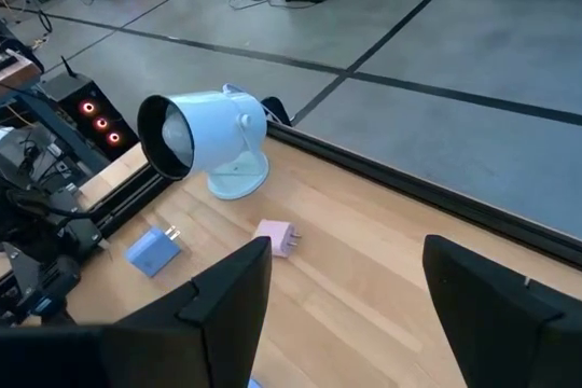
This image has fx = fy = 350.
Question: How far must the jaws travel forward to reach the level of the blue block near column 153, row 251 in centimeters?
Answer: 31.6 cm

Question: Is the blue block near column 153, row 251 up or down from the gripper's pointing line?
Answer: down

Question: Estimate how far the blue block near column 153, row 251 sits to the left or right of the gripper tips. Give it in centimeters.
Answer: left by 23.4 cm

